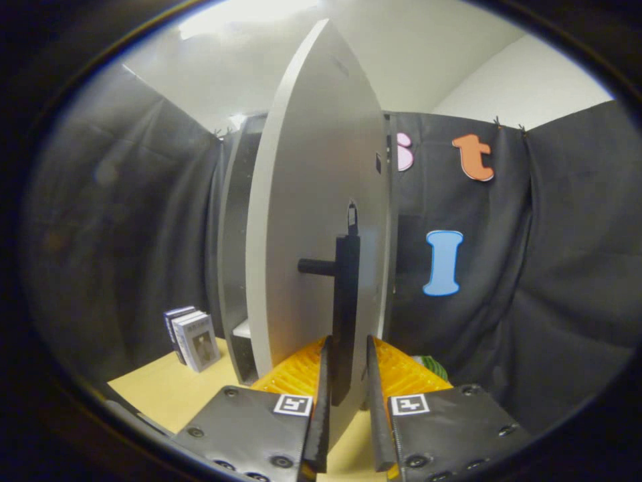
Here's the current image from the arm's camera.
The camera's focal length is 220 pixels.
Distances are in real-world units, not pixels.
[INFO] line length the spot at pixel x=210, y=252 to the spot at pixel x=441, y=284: 44.0 in.
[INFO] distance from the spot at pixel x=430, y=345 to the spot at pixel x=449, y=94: 95.4 in.
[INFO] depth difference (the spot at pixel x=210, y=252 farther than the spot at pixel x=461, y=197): 11.8 in.
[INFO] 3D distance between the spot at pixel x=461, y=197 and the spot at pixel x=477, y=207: 3.4 in.
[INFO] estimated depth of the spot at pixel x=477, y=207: 29.0 in.
